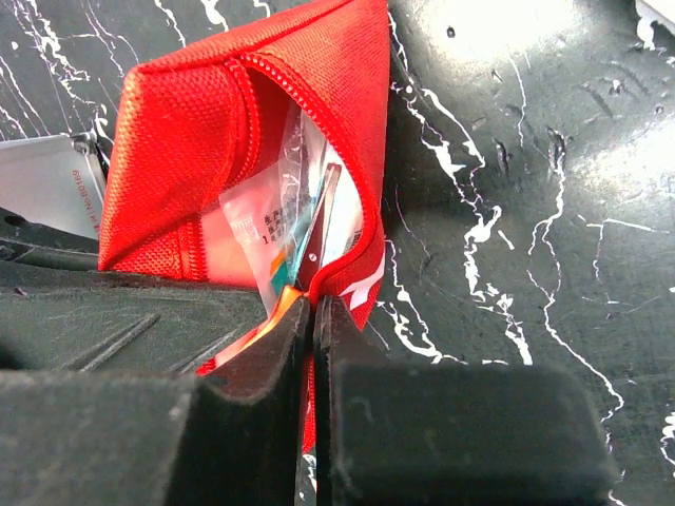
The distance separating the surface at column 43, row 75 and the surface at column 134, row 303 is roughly 24 centimetres.
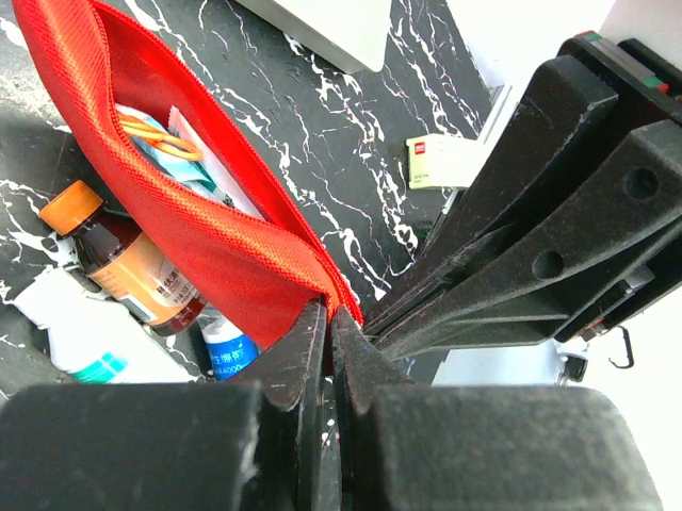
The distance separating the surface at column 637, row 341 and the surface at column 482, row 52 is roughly 56 centimetres.
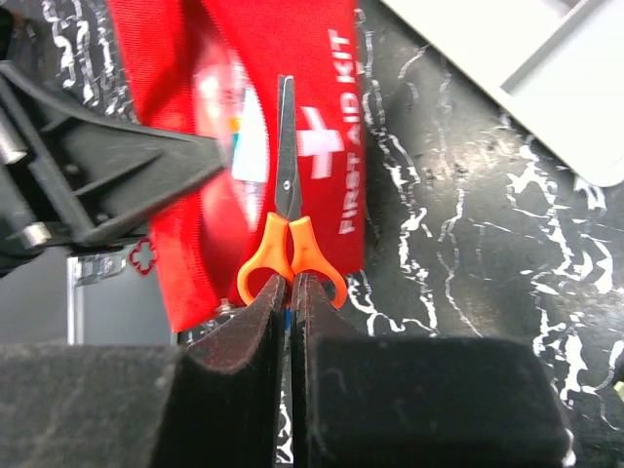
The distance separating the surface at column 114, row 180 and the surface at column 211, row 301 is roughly 8 centimetres.
